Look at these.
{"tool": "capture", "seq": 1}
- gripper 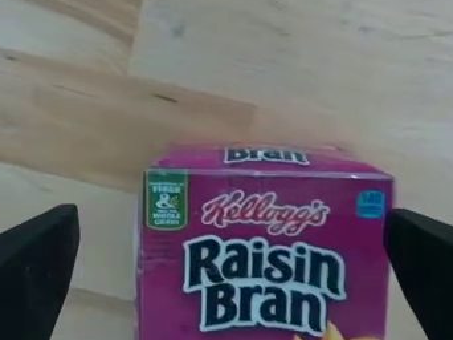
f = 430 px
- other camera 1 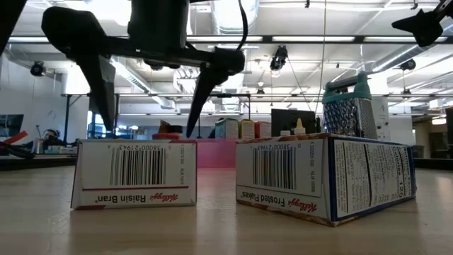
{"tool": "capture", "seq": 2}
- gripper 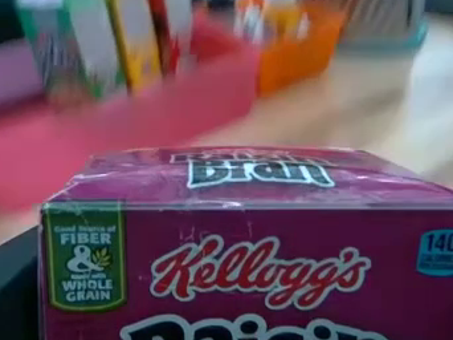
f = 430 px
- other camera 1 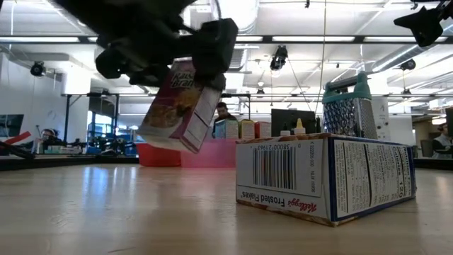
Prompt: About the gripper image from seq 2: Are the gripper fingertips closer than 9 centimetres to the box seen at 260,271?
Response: Yep

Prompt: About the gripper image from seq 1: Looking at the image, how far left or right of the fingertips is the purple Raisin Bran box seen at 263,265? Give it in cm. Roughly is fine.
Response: 1 centimetre to the right to line up with the purple Raisin Bran box seen at 263,265.

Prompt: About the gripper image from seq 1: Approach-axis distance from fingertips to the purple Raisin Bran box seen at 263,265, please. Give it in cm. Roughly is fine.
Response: The purple Raisin Bran box seen at 263,265: 1 centimetre.

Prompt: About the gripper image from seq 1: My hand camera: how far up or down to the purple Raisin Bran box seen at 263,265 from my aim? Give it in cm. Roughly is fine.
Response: Moving 2 centimetres down aligns it.

